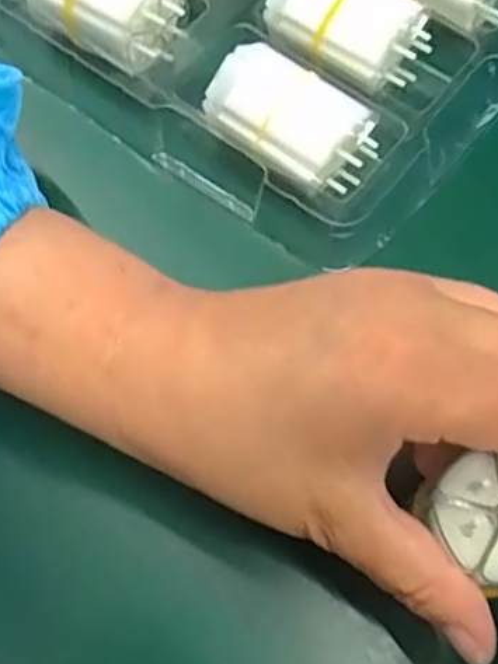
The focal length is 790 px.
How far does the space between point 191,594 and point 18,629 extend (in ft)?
0.30

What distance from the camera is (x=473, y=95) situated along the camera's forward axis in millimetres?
330

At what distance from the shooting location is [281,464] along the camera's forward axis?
0.678 feet

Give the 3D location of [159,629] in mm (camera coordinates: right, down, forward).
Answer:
(-49, 164, 435)

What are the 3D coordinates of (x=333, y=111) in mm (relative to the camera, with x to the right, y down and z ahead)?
(31, -81, 290)

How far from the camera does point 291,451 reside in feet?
0.67

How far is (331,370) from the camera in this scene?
0.643 feet

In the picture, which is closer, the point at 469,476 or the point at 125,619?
the point at 469,476

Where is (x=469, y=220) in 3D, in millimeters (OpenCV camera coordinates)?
(91, -46, 324)

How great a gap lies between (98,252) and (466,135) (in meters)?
0.17

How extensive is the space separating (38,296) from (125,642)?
0.27 m

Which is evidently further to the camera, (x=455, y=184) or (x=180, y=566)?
(x=180, y=566)

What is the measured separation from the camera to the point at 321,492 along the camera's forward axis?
0.21m

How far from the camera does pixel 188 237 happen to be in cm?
32.2

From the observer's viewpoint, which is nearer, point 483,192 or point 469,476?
point 469,476

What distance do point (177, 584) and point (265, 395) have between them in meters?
0.27

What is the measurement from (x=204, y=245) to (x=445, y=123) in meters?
0.11

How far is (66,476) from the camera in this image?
293 millimetres

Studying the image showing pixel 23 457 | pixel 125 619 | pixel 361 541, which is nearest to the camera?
pixel 361 541

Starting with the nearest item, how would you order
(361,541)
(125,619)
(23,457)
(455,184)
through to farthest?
1. (361,541)
2. (23,457)
3. (455,184)
4. (125,619)

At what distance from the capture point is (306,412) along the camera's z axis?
0.652ft

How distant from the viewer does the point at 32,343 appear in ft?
0.74

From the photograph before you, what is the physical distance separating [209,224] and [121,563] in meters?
0.21
